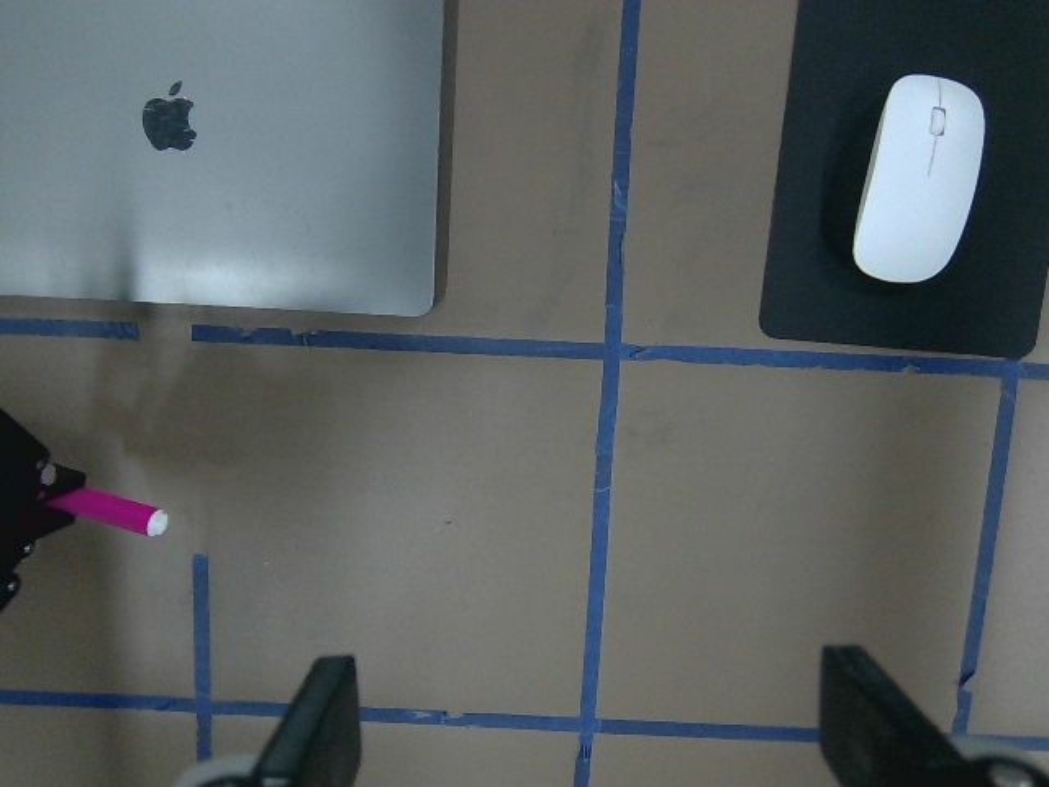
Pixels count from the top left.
Should a centred tool travel towards or away from the left side of the frame to grab the white mouse?
Away from.
Of the two sideways gaps around the white mouse, is the gap to the left border the larger one?
Yes.
